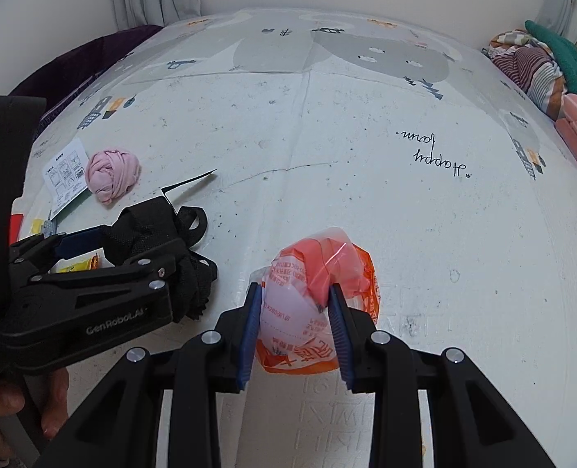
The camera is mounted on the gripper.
(1) If you measured straight from the spot at pixel (381, 115) to the spot at pixel (470, 305) with a ruler, what would you get (m)?
Solution: about 0.270 meters
(2) Quick one: the spot at pixel (478, 296) nearer the lens than the spot at pixel (360, 428)? Yes or no?
Solution: no
(3) Going by depth from the camera, is the spot at pixel (470, 305) the nearer one relative to the spot at pixel (381, 115)? Yes or no?
Solution: yes
